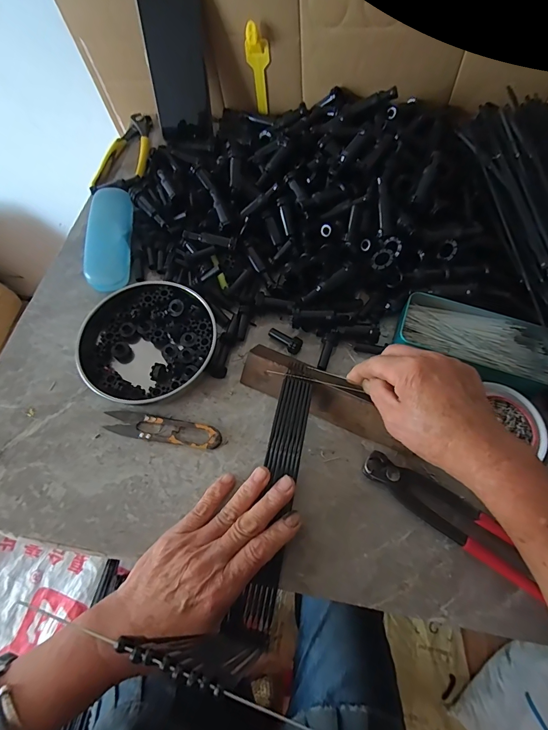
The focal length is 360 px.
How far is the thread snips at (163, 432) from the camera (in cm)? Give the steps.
Opposite edges: (105, 414), (222, 436)
Physical size parallel to the image plane ~ 11.6 cm
Apparent size = sqrt((222 - 105)**2 + (436 - 414)**2) = 119 px
Distance = focal length * physical size / apparent size = 360 * 11.6 / 119 = 35.1 cm
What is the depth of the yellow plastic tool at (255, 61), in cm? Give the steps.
Opposite edges: (252, 20), (262, 115)
Physical size parallel to the image plane ~ 13.1 cm
Apparent size = sqrt((262 - 252)**2 + (115 - 20)**2) = 96 px
Distance = focal length * physical size / apparent size = 360 * 13.1 / 96 = 49.1 cm
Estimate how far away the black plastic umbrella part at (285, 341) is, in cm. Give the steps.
Opposite edges: (268, 334), (301, 348)
Physical size parallel to the image plane ~ 3.9 cm
Apparent size = sqrt((301 - 268)**2 + (348 - 334)**2) = 36 px
Distance = focal length * physical size / apparent size = 360 * 3.9 / 36 = 39.0 cm
